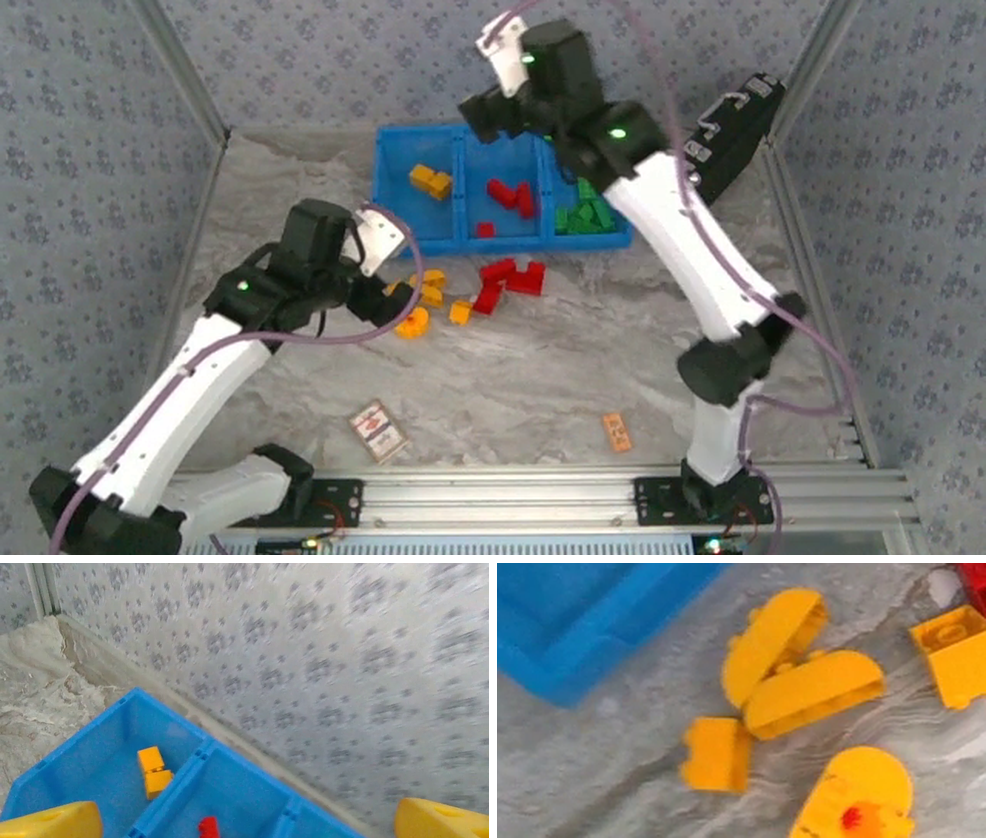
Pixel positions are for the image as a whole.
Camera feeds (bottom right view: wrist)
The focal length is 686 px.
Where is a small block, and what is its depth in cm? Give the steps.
Location: (718, 753)
Edges: (713, 789), (720, 716)
Size in the image = sqrt((720 - 713)^2 + (789 - 716)^2) = 73 px
Real size: about 3.2 cm
Depth = focal length * real size / size in the image = 686 * 3.2 / 73 = 30.1 cm
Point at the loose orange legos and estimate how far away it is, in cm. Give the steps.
Location: (814, 694)
Edges: (743, 716), (876, 664)
Size in the image = sqrt((876 - 743)^2 + (716 - 664)^2) = 143 px
Real size: about 6.2 cm
Depth = focal length * real size / size in the image = 686 * 6.2 / 143 = 29.7 cm
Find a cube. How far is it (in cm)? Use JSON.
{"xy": [962, 656], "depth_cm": 29.6}
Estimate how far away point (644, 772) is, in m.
0.33
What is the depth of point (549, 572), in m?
0.38
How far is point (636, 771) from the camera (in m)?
0.34
